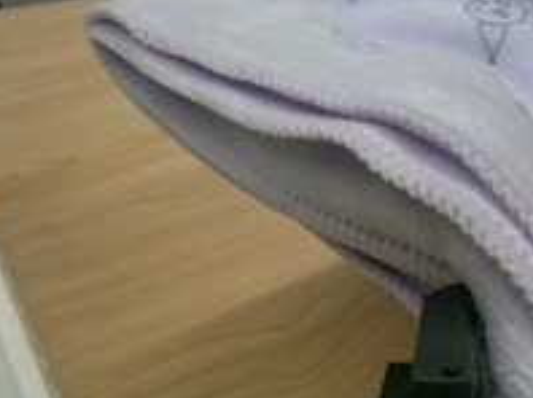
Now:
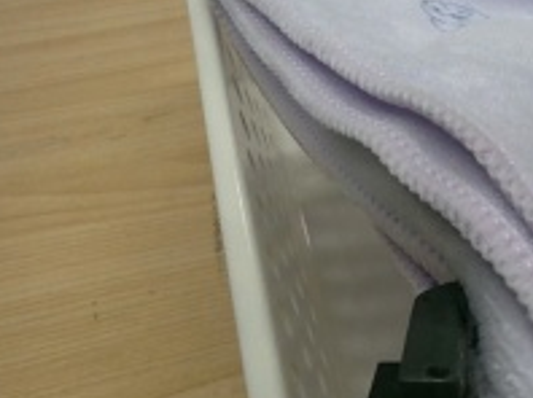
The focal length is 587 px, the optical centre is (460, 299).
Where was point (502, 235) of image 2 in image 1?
moved
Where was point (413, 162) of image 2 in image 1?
moved
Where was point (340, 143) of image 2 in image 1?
moved
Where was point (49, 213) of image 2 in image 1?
out of view
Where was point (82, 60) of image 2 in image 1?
out of view
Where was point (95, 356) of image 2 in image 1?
out of view
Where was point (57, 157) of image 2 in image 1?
out of view
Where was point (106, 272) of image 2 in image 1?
out of view
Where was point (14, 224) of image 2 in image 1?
out of view
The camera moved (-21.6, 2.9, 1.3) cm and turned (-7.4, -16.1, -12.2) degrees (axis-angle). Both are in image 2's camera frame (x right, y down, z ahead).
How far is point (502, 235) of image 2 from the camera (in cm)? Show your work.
Same point in image 1: it moved, so can't triangulate
Depth by eye ≈ 8.8 cm
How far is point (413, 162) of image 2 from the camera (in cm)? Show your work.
Same point in image 1: it moved, so can't triangulate
Depth by eye ≈ 9.1 cm
